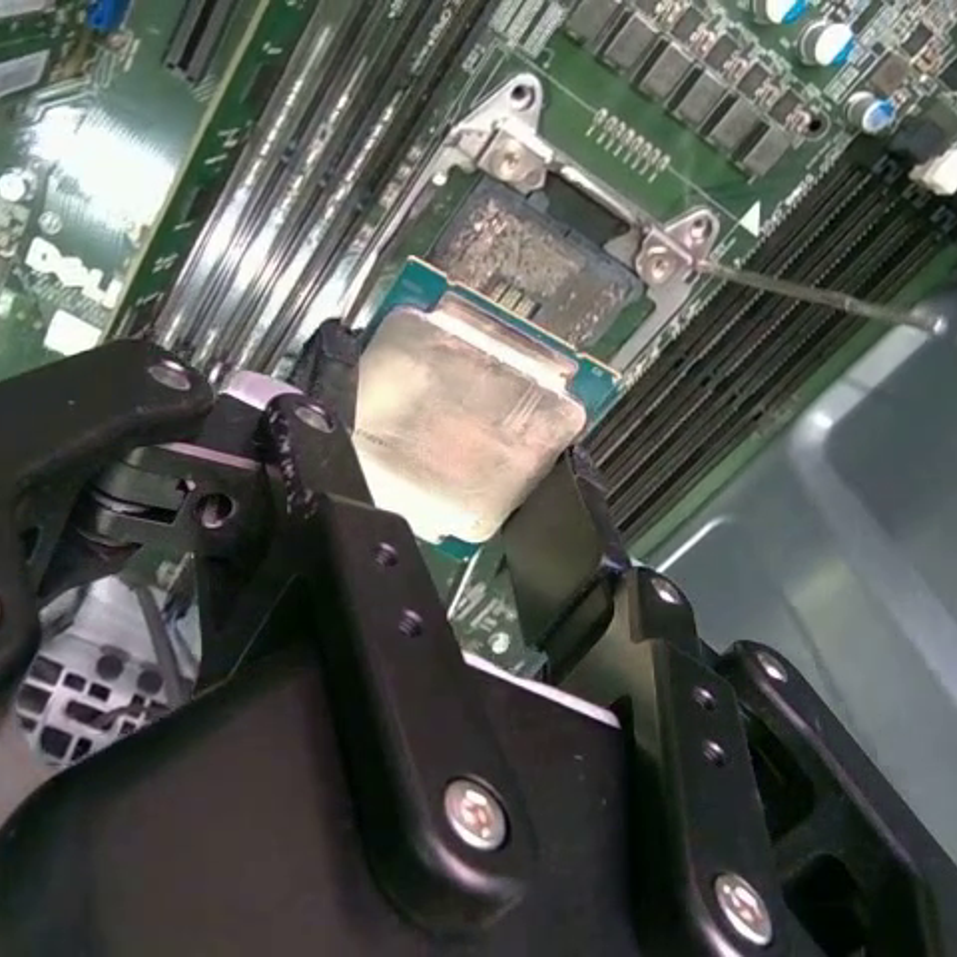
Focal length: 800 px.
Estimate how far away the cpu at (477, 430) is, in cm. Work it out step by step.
Physical span ≈ 4.1 cm
Edge pixels: (360, 363), (546, 470)
Span in pixels = √((546 − 360)² + (470 − 363)²) = 215 px
Depth = focal length × physical span ÷ span in pixels = 800 × 4.1 ÷ 215 = 15.3 cm
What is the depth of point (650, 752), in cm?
8.4
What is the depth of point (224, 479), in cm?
10.4
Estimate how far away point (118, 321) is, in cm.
18.2
